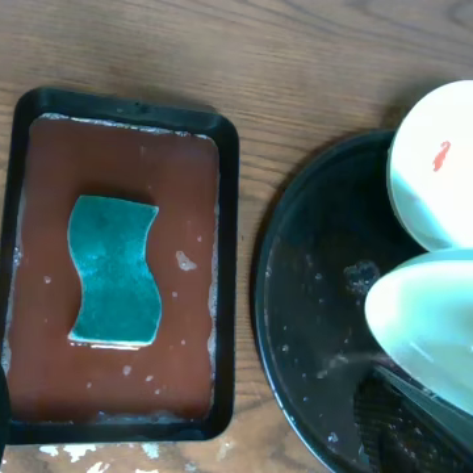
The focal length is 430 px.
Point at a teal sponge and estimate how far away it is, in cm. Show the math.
Pixel: (120, 314)
Edge pixels: (114, 199), (114, 347)
Apparent size = 347 − 199 = 148 px
Real size ≈ 11.8 cm
Distance from the camera = focal length × real size ÷ apparent size = 430 × 11.8 ÷ 148 = 34.3 cm
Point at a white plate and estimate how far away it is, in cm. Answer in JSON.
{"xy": [464, 340], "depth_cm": 32.3}
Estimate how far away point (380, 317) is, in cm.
34.9
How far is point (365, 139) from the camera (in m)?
0.435
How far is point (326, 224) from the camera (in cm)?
41.9
